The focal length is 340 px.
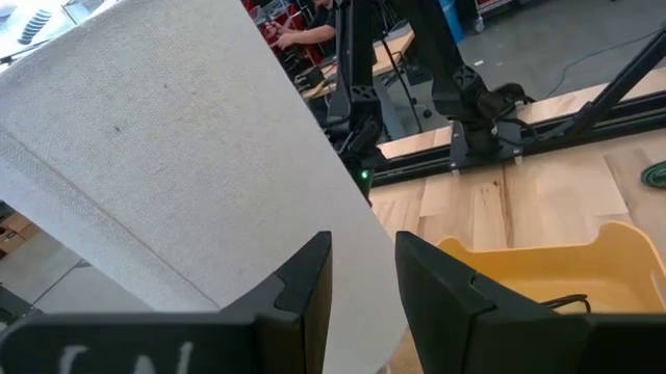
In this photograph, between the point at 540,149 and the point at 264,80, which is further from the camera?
the point at 540,149

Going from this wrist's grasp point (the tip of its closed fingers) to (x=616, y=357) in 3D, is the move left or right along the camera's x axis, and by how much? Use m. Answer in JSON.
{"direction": "right", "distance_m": 0.021}

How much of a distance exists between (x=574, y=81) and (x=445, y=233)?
2169 millimetres

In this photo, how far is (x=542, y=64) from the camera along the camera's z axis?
2454 mm

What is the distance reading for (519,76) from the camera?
2.48 metres

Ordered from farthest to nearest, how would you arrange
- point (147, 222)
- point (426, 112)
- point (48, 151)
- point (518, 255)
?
point (426, 112) > point (518, 255) > point (147, 222) > point (48, 151)

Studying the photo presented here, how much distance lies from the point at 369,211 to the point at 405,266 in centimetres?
15.0

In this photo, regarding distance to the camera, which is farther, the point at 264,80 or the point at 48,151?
the point at 264,80

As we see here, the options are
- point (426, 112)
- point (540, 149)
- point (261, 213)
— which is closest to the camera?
point (261, 213)

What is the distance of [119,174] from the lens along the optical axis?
0.434 ft

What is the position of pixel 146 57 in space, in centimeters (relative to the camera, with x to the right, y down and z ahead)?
(-7.1, -5.0, 12.5)

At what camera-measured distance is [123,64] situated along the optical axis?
0.400ft

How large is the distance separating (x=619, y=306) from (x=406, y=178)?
419mm

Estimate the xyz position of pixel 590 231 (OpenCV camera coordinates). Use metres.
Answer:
(0.322, 0.052, 0.421)

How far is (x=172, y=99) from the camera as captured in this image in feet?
0.43

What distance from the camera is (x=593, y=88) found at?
641 millimetres

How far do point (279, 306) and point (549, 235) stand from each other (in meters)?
0.49

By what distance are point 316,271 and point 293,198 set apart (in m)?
0.10

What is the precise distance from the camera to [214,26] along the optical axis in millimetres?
144

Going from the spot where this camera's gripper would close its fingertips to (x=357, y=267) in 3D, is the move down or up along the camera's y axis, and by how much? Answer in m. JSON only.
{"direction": "down", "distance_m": 0.030}

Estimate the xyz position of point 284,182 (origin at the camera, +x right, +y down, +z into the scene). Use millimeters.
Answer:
(-26, -4, 171)

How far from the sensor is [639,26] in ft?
7.40

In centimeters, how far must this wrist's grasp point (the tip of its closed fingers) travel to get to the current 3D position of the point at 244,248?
7.7

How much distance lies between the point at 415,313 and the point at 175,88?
120 millimetres

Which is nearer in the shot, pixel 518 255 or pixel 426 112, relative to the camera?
pixel 518 255

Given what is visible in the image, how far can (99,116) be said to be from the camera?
0.406 feet

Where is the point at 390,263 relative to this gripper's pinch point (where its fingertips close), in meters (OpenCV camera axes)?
(0.030, 0.034, 0.135)
